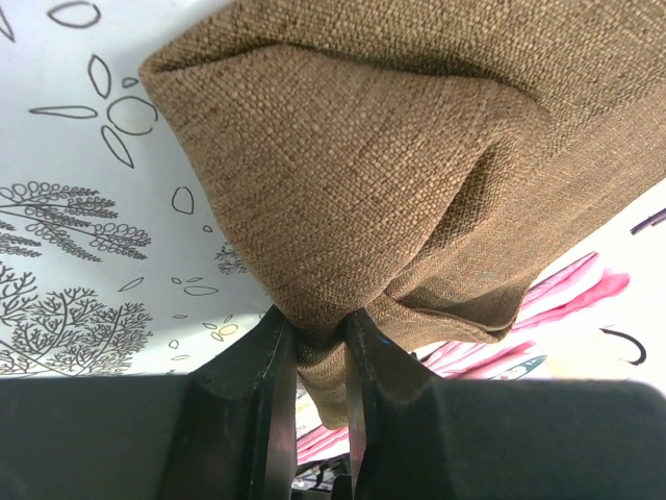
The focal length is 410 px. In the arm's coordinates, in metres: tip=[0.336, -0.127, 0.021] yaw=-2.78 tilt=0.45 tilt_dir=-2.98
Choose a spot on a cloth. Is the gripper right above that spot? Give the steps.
Cloth: pixel (399, 156)
Spot straight below the gripper: (314, 289)
Error right in the picture ≈ 0.013 m
Error up in the picture ≈ 0.075 m
Picture right, in the arm's axes = (cos(yaw), sin(yaw)) = (cos(-2.78), sin(-2.78)) = (-0.935, -0.354)
Picture up, in the arm's axes = (-sin(yaw), cos(yaw)) = (0.354, -0.935)
Move = error right × picture right + error up × picture up = 0.013 × (-0.935, -0.354) + 0.075 × (0.354, -0.935) = (0.014, -0.075) m
Target = tip + move = (0.336, -0.127) + (0.014, -0.075) = (0.350, -0.202) m
Length of the move = √(0.014² + (-0.075)²) = 0.076 m
Lined up (within 0.02 m)? 0.076 ≥ 0.02, so no
